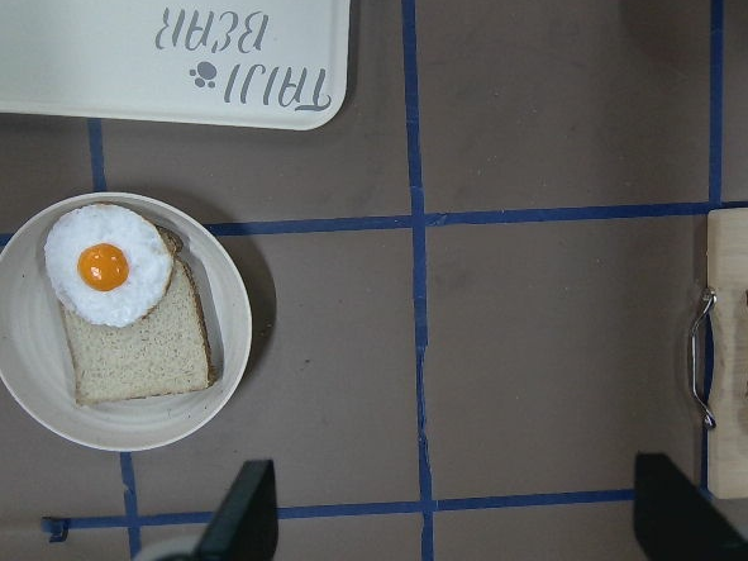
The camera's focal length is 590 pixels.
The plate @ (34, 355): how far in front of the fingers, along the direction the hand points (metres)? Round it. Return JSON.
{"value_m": 0.29}
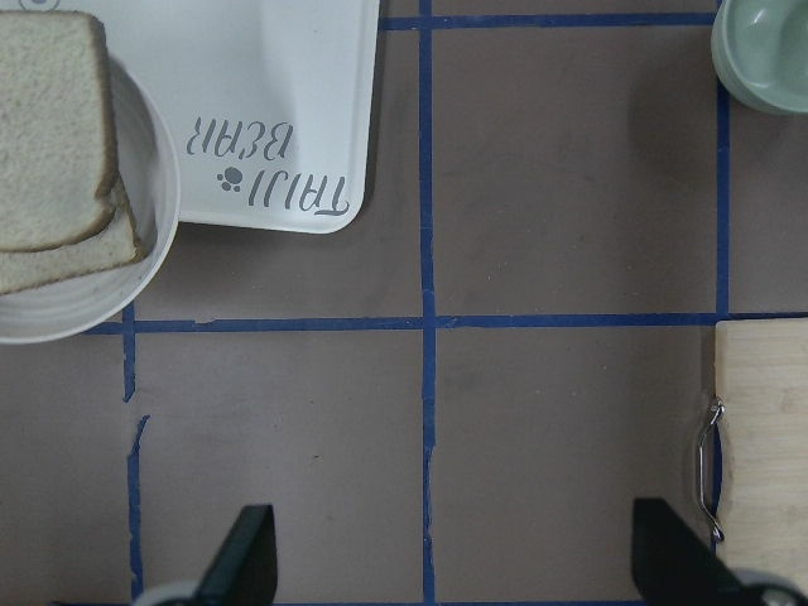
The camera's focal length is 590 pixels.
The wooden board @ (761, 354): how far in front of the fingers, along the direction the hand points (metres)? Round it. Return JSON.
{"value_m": 0.30}
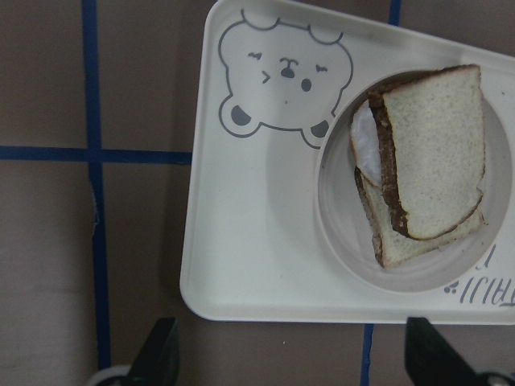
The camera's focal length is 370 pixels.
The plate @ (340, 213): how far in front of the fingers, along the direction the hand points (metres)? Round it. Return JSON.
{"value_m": 0.18}
